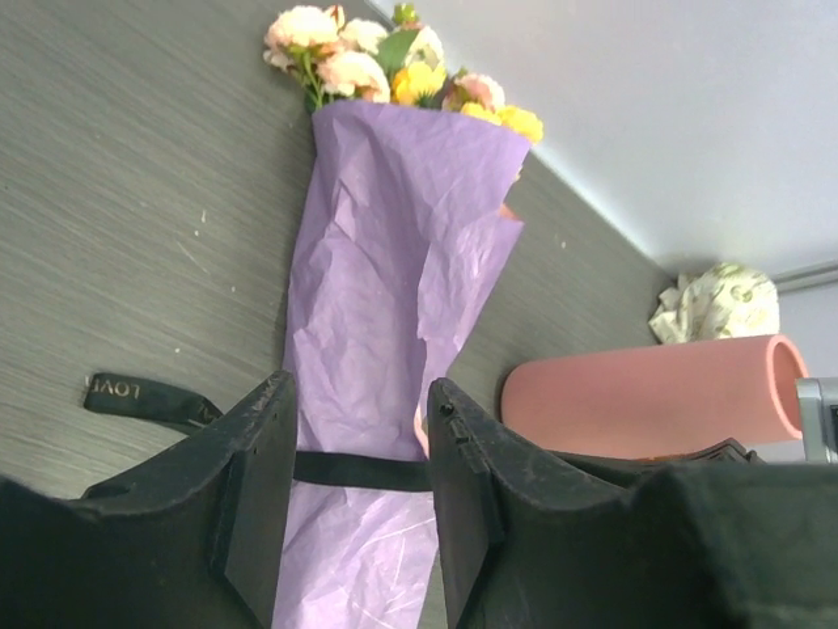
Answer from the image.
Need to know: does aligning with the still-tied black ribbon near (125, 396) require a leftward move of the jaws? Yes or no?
Yes.

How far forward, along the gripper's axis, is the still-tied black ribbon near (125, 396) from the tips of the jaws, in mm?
130 mm.

